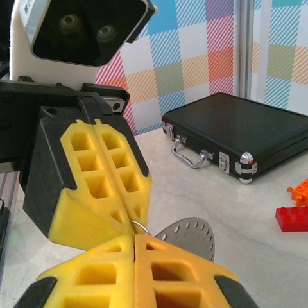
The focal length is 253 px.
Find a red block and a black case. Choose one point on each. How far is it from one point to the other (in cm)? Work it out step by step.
Red block: at (303, 218), depth ≈ 35.7 cm
Black case: at (249, 132), depth ≈ 49.9 cm
Offset in the image plane ≈ 13.6 cm
Depth offset = 49.9 − 35.7 = 14.2 cm
Total distance = √(offset in the image plane² + depth offset²) = √(13.6² + 14.2²) = 19.7 cm
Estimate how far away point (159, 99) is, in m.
0.773
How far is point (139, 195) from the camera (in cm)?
12.1
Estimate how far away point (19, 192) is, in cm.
60.5
